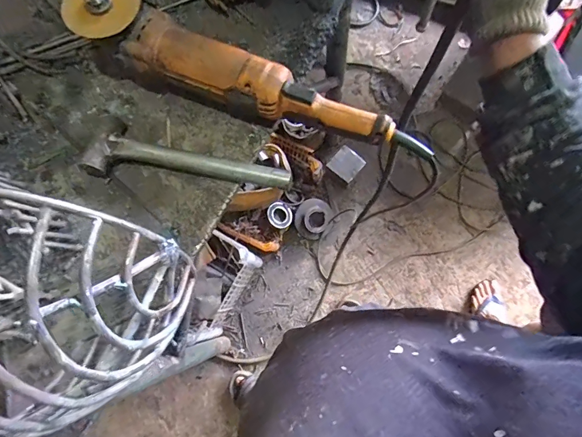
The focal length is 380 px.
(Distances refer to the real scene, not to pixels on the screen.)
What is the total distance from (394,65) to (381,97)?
140mm

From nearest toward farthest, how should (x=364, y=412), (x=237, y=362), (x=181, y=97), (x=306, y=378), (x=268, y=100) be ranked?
1. (x=364, y=412)
2. (x=306, y=378)
3. (x=268, y=100)
4. (x=181, y=97)
5. (x=237, y=362)

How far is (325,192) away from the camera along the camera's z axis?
4.320 ft

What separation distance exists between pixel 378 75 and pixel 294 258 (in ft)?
2.451

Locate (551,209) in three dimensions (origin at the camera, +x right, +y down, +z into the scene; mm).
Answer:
(220, -8, 309)

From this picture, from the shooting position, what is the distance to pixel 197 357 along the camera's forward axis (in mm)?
979

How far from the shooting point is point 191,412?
124.6 centimetres

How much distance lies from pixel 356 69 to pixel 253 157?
3.733ft

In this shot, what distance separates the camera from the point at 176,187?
0.468 meters

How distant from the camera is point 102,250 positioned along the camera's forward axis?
45.5 cm

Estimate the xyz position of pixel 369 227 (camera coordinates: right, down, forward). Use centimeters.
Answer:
(27.7, 3.3, 131.6)

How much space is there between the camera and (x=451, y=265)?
127.2 cm

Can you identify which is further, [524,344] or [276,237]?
[276,237]

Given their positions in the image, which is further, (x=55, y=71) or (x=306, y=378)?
(x=55, y=71)

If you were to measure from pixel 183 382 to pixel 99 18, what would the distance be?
1.140 m

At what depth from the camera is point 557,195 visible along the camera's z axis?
1.002 ft

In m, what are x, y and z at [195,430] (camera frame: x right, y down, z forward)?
(-0.303, 0.674, 1.229)

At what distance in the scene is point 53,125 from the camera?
0.502m

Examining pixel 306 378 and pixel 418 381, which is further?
pixel 306 378

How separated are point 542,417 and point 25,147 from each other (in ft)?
1.919

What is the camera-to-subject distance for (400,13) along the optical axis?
1.436m

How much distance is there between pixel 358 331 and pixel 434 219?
1066 mm

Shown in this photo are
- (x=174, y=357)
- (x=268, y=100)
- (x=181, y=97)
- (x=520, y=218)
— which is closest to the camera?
(x=520, y=218)
